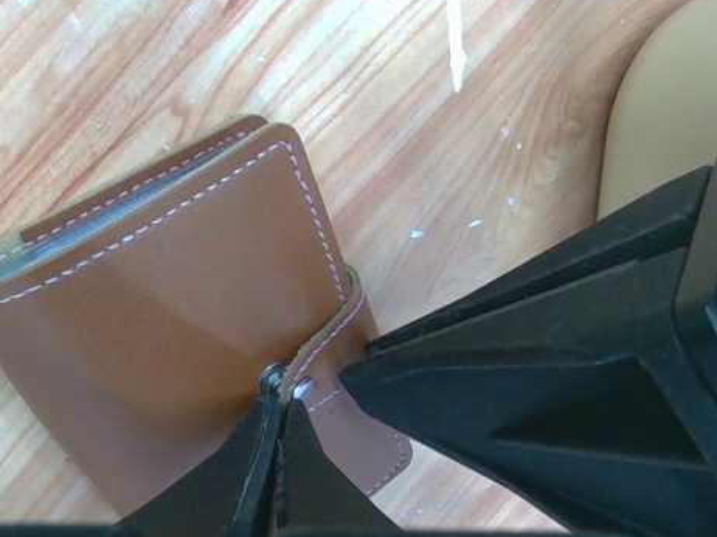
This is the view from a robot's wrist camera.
Prompt: How far must I translate sideways so my jaws align with the brown leather card holder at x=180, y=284?
Response: 2 cm to the left

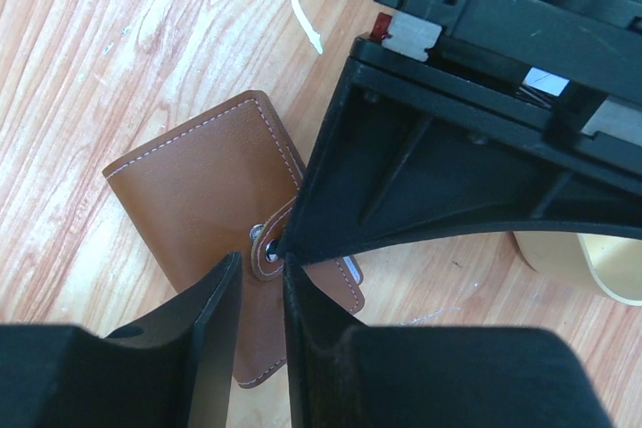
Prompt: How far must I translate sideways so my jaws align with the brown leather card holder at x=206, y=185?
Response: 2 cm to the left

